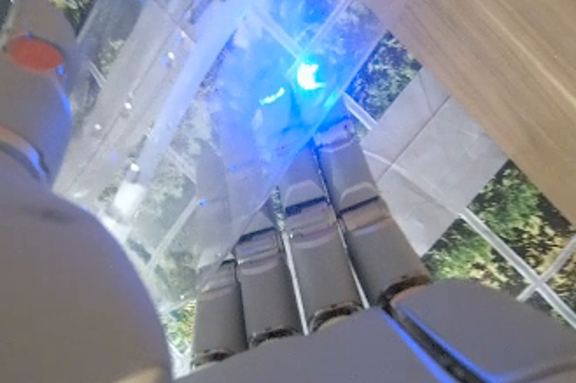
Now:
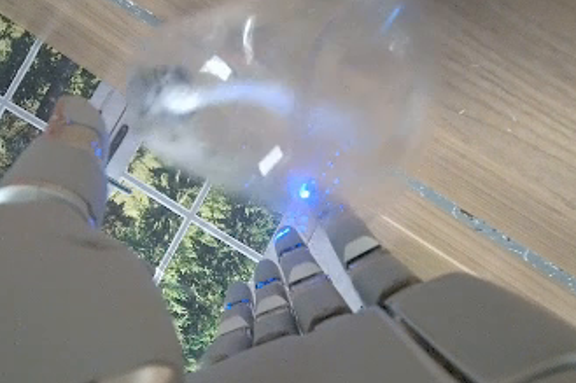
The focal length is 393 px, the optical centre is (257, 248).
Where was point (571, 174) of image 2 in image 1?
out of view
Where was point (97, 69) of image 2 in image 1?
out of view
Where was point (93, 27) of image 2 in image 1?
out of view
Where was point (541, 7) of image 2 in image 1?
out of view
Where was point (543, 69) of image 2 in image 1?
out of view
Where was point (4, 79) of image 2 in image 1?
out of view
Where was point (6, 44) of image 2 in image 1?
out of view
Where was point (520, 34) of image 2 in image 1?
out of view
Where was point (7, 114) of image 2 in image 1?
out of view
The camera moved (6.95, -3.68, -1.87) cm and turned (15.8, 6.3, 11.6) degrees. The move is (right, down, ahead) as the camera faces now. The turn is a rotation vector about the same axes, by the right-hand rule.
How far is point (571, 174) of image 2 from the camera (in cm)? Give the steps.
In image 1: out of view, so can't triangulate
Depth by eye: about 18.8 cm
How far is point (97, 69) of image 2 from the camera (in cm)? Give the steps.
In image 1: out of view, so can't triangulate
Depth by eye: about 54.7 cm
